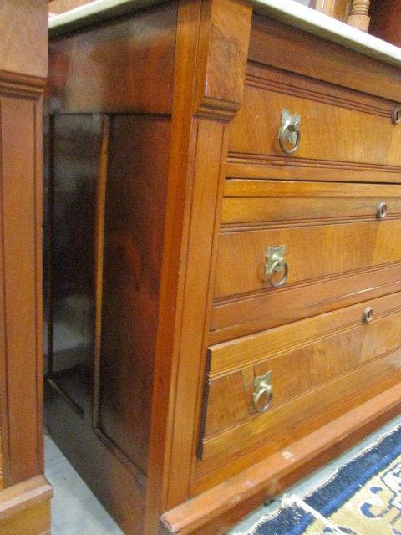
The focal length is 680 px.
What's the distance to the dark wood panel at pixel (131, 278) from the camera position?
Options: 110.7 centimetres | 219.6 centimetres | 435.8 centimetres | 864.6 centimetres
110.7 centimetres
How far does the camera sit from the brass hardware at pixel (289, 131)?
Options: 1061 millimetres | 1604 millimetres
1061 millimetres
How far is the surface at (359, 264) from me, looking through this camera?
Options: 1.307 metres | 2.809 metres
1.307 metres
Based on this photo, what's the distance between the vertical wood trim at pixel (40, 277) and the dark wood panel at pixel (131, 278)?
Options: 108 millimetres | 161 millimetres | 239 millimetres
161 millimetres
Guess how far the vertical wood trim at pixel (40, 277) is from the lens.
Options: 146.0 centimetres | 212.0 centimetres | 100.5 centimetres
100.5 centimetres
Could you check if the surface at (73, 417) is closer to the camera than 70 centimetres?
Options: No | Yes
No
